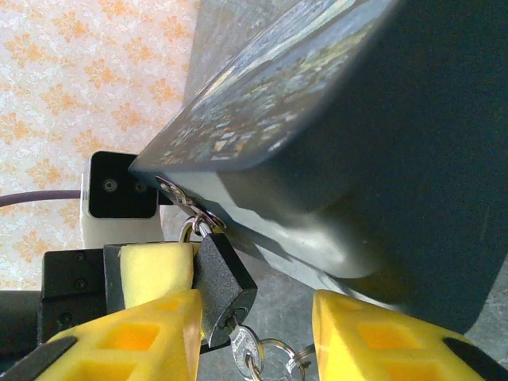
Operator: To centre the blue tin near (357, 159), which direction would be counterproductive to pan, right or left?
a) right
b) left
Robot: b
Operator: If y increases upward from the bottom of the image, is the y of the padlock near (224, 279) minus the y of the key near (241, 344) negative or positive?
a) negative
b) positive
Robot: b
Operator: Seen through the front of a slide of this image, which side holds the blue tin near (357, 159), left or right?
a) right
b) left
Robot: a
